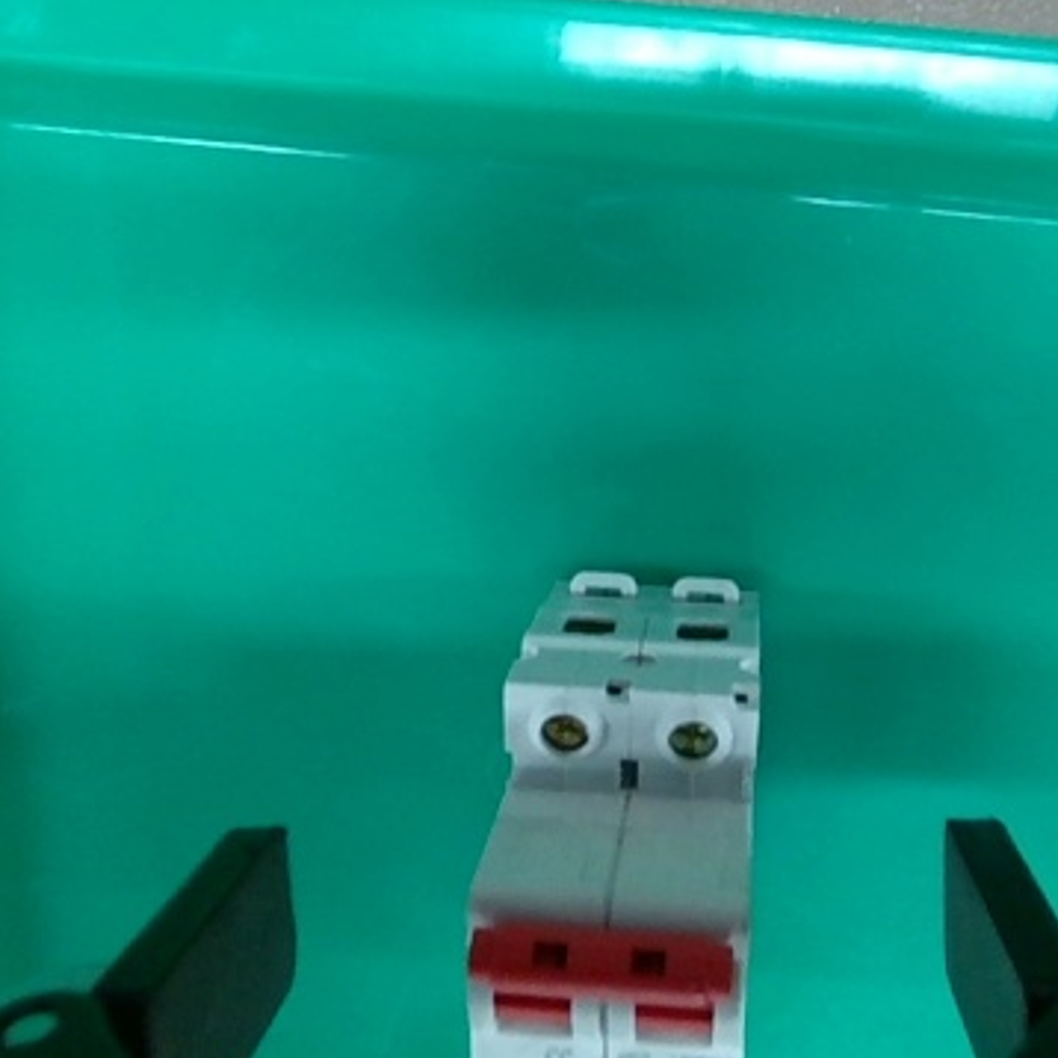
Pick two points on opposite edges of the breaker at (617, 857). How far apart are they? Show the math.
Physical size ≈ 3.3 cm
Opposite edges: (485, 851), (747, 863)
Size in the image = √((747 − 485)² + (863 − 851)²) = 262 px
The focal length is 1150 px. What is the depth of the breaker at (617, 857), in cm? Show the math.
Distance = focal length × physical size ÷ size in the image = 1150 × 3.3 ÷ 262 = 14.5 cm
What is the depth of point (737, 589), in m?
0.190
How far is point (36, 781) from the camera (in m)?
0.219
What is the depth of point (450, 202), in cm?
18.3
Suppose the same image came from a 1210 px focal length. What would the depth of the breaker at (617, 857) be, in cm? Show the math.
Distance = focal length × physical size ÷ size in the image = 1210 × 3.3 ÷ 262 = 15.2 cm
